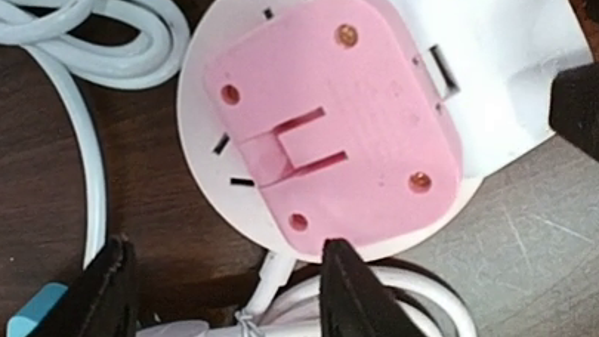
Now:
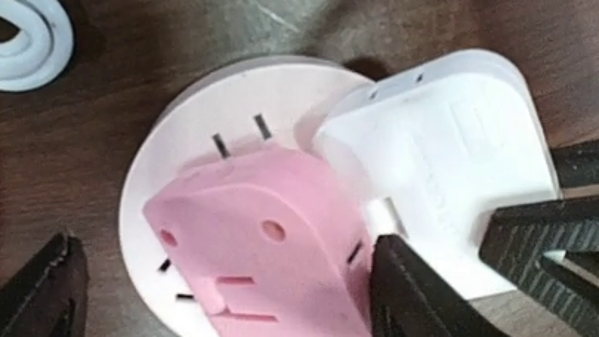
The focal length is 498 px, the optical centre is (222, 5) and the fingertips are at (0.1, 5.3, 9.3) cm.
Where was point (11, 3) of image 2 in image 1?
[129, 7]
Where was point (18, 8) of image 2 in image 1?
[137, 11]
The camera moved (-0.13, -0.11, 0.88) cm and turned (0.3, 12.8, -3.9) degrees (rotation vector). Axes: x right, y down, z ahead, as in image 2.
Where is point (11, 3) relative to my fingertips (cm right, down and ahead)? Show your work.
In image 1: (129, 7)
Lens distortion: too large to triangulate
Depth ~ 15.2 cm
Right of the camera ~ -6.9 cm
Down from the camera ~ -0.1 cm
From the fingertips = (right, down, depth) - fingertips = (-6.9, -0.1, 15.2) - (0.1, 5.3, 9.3) = (-7.0, -5.4, 5.9) cm
If I closed now, would that point be between the fingertips? no
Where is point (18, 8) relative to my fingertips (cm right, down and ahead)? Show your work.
In image 1: (137, 11)
Lens distortion: too large to triangulate
Depth ~ 15.2 cm
Right of the camera ~ -6.6 cm
Down from the camera ~ 0.1 cm
From the fingertips = (right, down, depth) - fingertips = (-6.6, 0.1, 15.2) - (0.1, 5.3, 9.3) = (-6.7, -5.2, 5.9) cm
If I closed now, would that point be between the fingertips? no
